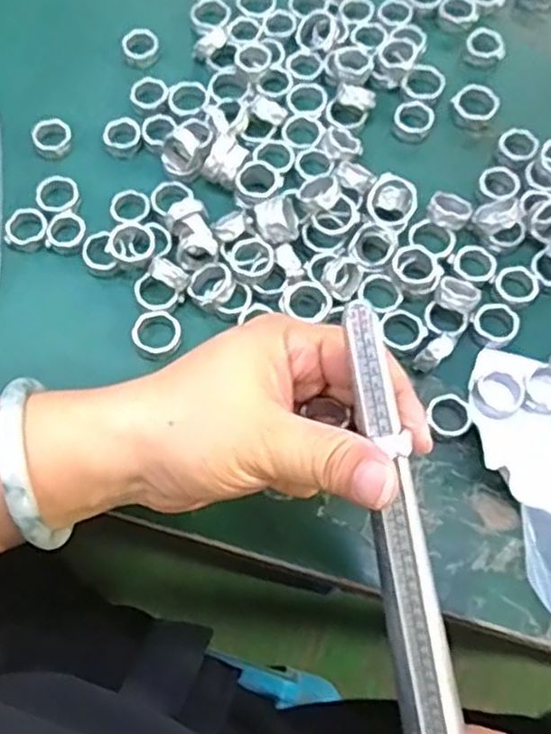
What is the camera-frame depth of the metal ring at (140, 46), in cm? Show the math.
Opposite edges: (140, 28), (140, 68)
Physical size across the line of sight ≈ 2.3 cm
Size in pixels = 68 − 28 = 40 px
Focal length ≈ 700 px
Depth = focal length × physical size / size in pixels = 700 × 2.3 / 40 = 40.2 cm
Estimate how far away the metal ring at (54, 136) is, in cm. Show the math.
Opposite edges: (52, 117), (52, 160)
Physical size across the line of sight ≈ 2.3 cm
Size in pixels = 160 − 117 = 43 px
Depth = focal length × physical size / size in pixels = 700 × 2.3 / 43 = 37.4 cm
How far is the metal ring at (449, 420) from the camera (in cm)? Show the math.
Opposite edges: (449, 393), (449, 442)
Physical size across the line of sight ≈ 2.2 cm
Size in pixels = 442 − 393 = 49 px
Depth = focal length × physical size / size in pixels = 700 × 2.2 / 49 = 31.4 cm
